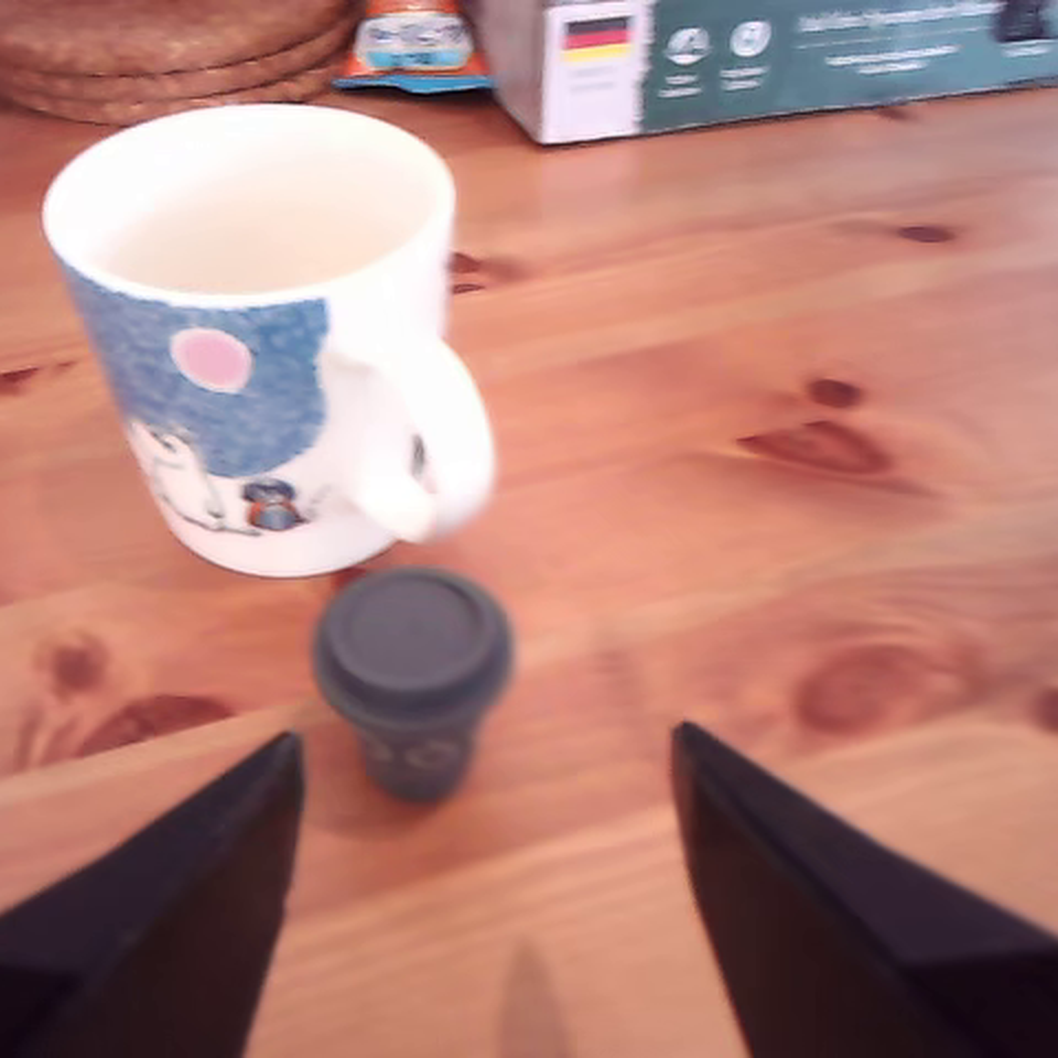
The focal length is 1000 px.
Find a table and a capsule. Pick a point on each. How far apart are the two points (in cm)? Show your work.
Table: pixel (878, 329), depth ~ 31.4 cm
Capsule: pixel (413, 675), depth ~ 16.8 cm
Gap across the image ~ 16.6 cm
Depth gap = 31.4 - 16.8 = 14.6 cm
Distance = sqrt(gap across the image**2 + depth gap**2) = sqrt(16.6**2 + 14.6**2) = 22.1 cm
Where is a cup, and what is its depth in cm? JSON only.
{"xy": [261, 329], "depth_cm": 18.1}
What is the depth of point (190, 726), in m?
0.21
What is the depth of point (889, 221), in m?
0.36
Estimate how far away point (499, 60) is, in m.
0.41
